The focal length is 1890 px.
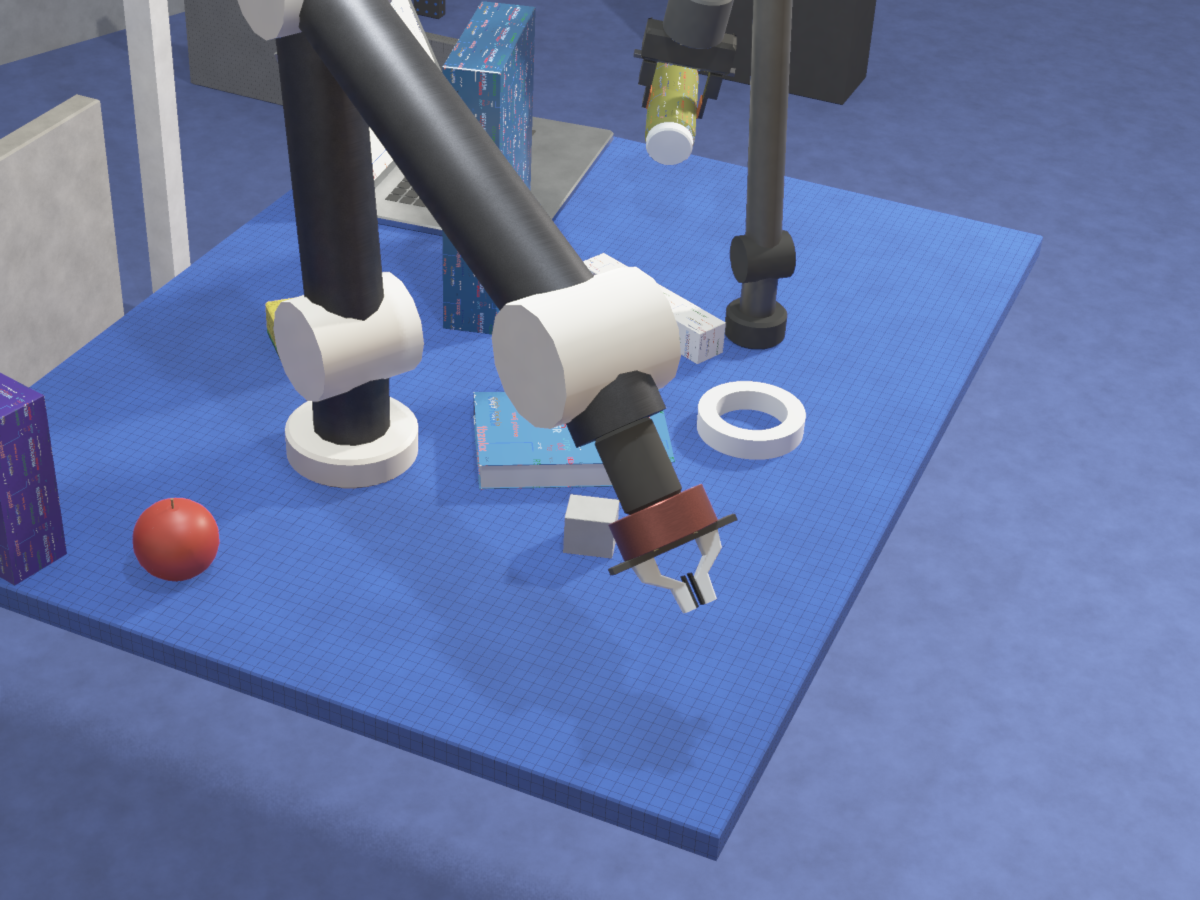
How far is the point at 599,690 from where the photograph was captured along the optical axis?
1.659 meters

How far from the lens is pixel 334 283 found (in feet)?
5.878

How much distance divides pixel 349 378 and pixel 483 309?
1.093 feet

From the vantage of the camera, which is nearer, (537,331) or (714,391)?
(537,331)

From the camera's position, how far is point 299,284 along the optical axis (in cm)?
221.6

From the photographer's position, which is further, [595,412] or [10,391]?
[10,391]

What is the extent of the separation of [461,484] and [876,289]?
638mm

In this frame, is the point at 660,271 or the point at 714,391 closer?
the point at 714,391

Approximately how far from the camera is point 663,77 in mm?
2320

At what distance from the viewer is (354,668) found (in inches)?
65.67

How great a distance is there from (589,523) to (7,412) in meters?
0.536

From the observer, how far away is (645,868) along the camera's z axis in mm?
2718

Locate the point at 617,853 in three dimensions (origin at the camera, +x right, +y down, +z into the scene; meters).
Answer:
(0.025, 0.583, 2.739)

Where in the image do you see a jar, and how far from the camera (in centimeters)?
(672, 114), 226.4 centimeters

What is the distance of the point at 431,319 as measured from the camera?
216.5cm

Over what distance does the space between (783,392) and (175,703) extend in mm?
1345

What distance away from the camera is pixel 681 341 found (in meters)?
2.116

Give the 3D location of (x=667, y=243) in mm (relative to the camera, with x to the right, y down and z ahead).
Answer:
(83, -255, 2340)
